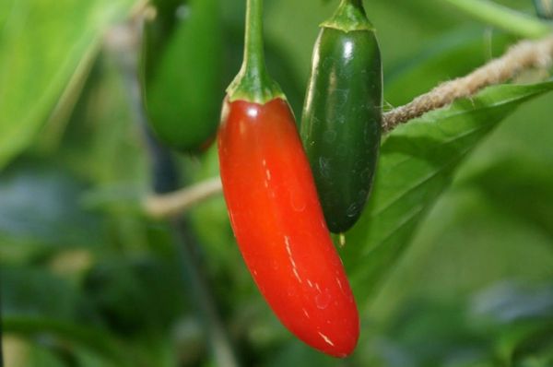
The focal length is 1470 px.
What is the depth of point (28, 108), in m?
0.351
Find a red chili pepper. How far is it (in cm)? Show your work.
Position in the image: (285, 225)
Opposite edges: (239, 101), (336, 356)
Size in pixels = √((336 − 239)² + (356 − 101)²) = 273 px
Physical size ≈ 6.2 cm
Depth = focal length × physical size / size in pixels = 1470 × 6.2 / 273 = 33.4 cm
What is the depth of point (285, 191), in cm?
33.5
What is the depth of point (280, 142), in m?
0.337
